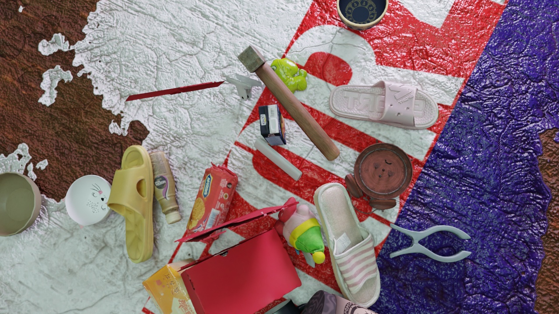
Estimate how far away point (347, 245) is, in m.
0.79
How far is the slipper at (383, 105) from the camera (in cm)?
87.6
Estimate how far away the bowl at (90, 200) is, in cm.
93.5
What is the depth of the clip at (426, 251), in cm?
84.1
